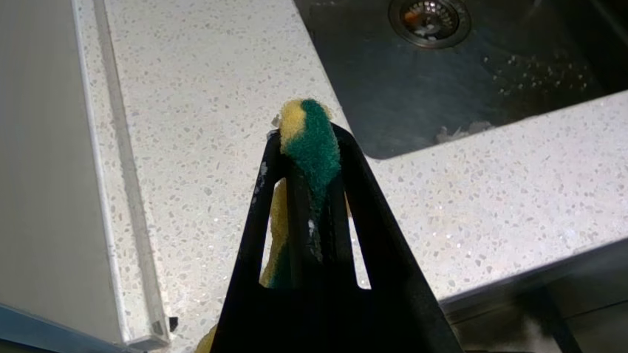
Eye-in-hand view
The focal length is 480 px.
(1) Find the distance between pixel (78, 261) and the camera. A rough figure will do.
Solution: 0.21m.
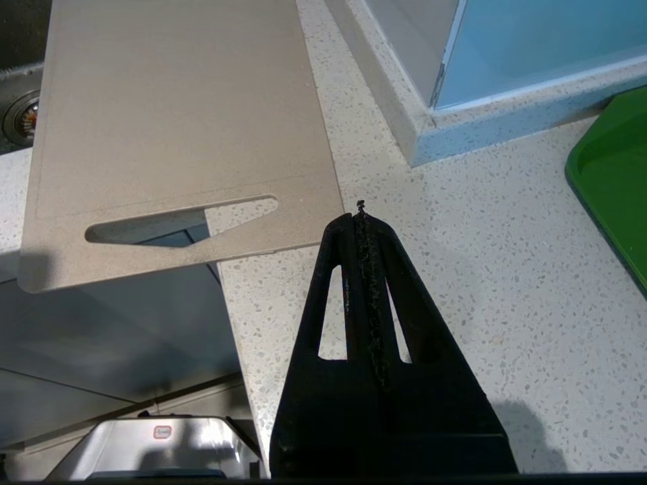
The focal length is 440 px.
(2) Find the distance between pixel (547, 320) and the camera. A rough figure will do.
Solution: 0.30m.
